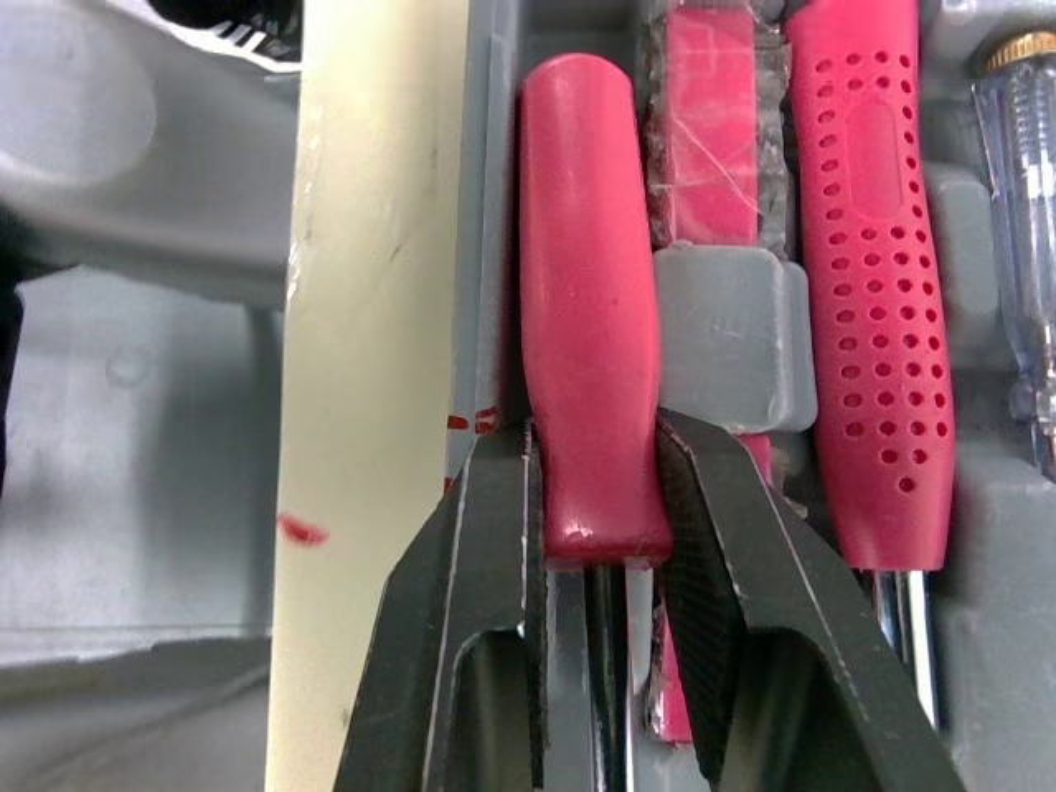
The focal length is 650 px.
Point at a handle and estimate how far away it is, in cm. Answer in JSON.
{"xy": [881, 362], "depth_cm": 10.1}
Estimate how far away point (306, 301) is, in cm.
13.1
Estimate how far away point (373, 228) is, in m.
0.13
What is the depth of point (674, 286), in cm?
10.4
